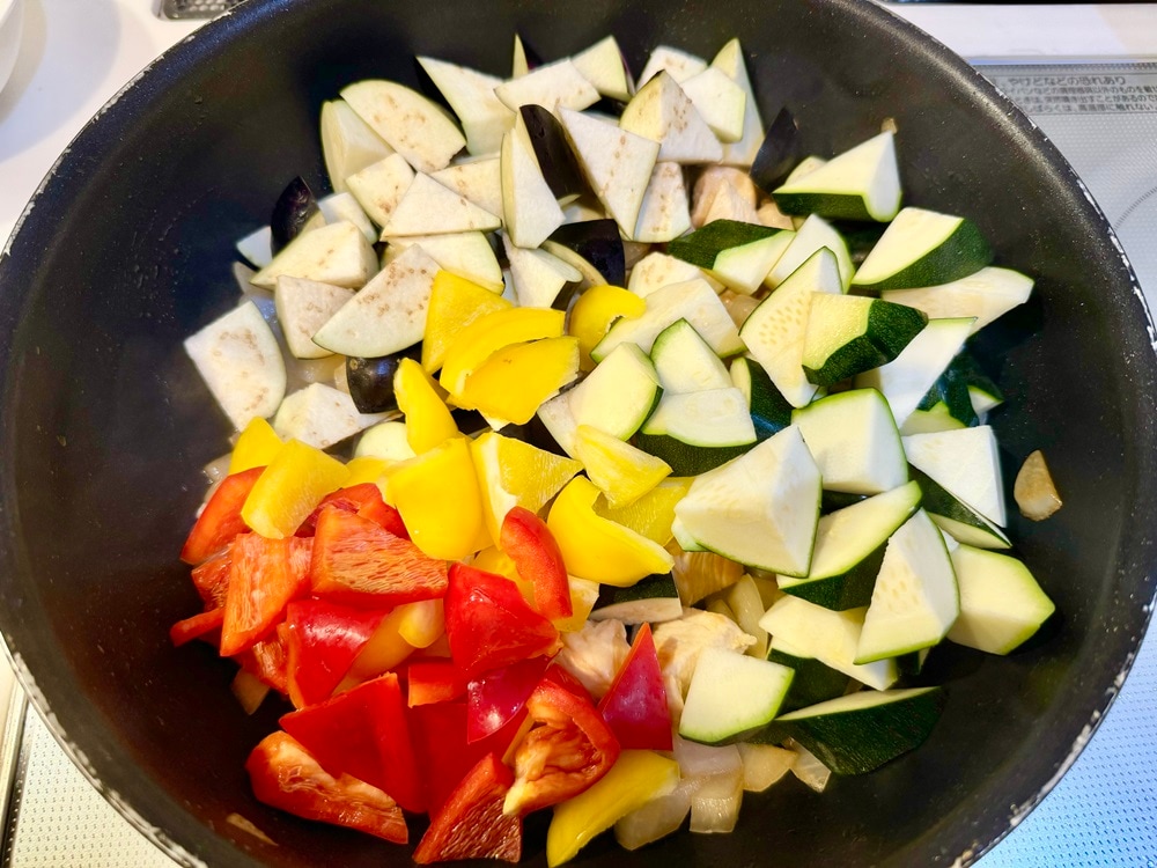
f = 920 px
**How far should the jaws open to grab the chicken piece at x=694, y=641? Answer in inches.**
Roughly 0.9 in

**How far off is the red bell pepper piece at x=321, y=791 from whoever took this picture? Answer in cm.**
Roughly 21.5 cm

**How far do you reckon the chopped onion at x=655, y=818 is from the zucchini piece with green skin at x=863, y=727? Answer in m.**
Roughly 0.055 m

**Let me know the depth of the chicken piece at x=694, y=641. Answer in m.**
Roughly 0.234 m

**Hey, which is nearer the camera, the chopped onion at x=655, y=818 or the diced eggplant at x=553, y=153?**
The chopped onion

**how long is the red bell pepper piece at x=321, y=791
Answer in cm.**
Roughly 4.1 cm

